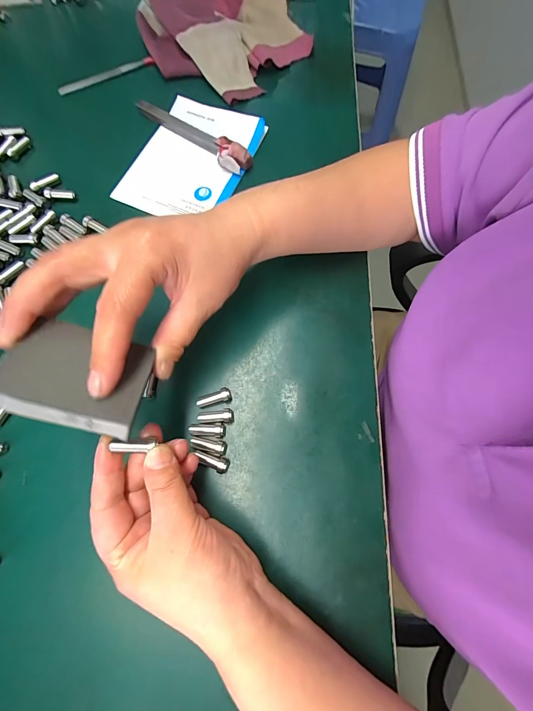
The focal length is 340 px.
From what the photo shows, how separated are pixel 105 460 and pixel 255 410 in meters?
0.113

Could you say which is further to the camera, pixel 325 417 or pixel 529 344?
pixel 325 417

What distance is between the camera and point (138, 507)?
0.209 meters

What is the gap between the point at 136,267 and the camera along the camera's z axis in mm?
170

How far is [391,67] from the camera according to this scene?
3.234ft

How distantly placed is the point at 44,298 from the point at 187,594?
0.558 ft

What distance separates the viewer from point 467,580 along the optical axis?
7.17 inches

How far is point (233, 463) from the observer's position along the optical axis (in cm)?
25.6

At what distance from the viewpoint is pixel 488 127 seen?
8.86 inches

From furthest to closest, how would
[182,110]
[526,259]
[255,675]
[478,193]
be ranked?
1. [182,110]
2. [478,193]
3. [526,259]
4. [255,675]

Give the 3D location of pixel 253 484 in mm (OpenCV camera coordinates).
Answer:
(-10, 97, 253)

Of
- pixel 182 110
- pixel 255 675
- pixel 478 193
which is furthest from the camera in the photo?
pixel 182 110

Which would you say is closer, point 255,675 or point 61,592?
point 255,675

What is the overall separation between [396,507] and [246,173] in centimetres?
32.6

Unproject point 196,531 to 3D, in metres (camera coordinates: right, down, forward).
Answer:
(-0.039, 0.098, 0.187)

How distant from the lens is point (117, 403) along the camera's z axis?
0.578 feet

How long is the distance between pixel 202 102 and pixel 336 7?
22.8 centimetres

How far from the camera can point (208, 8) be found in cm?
37.2

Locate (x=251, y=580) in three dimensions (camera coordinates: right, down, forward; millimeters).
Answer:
(-8, 129, 193)

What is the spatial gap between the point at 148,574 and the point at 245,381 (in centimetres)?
14.2

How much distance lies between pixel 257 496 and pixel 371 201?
24.3 cm

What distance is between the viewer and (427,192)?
257mm

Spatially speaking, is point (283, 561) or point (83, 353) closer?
point (83, 353)
